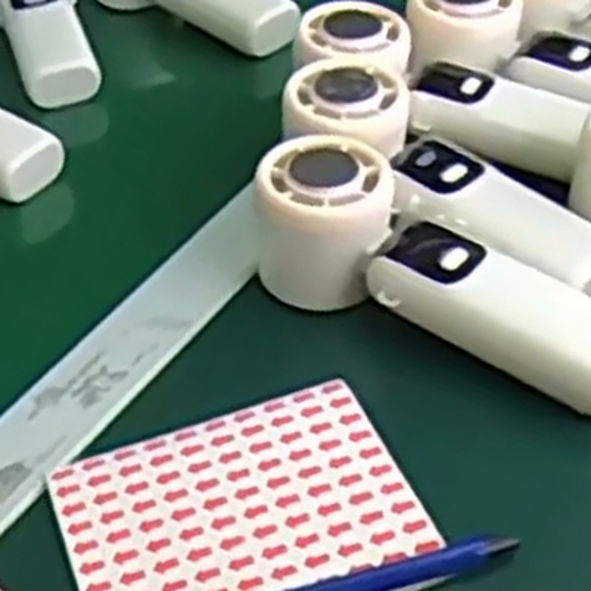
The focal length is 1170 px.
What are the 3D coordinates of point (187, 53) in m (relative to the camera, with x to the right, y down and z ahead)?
(-0.069, -0.155, 0.746)

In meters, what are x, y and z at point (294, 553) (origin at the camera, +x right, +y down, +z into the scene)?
(-0.001, 0.088, 0.399)

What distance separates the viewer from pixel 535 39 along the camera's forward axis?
1.932ft

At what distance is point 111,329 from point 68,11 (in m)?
0.274

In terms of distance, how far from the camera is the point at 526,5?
59.5cm

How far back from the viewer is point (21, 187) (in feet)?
1.890

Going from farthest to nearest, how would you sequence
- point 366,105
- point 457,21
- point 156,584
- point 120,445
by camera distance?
point 457,21 > point 366,105 > point 120,445 > point 156,584

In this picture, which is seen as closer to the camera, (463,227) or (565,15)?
(463,227)

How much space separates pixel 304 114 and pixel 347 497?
184 mm

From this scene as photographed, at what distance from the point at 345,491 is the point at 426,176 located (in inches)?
6.06

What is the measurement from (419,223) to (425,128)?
0.090 metres

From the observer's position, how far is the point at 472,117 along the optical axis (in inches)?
21.58

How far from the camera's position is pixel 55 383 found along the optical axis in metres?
0.470

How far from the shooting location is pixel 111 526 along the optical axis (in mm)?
411

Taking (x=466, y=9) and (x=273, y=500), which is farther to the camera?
(x=466, y=9)

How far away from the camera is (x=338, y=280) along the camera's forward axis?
48.5 centimetres

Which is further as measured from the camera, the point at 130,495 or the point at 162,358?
the point at 162,358

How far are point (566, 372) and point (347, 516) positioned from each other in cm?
9.8

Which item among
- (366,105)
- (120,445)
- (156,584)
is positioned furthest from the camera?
(366,105)

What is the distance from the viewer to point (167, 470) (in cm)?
42.8

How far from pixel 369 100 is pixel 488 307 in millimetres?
121

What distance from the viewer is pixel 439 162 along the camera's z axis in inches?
20.21

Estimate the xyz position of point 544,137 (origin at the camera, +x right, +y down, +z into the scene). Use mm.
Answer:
(114, -73, 549)
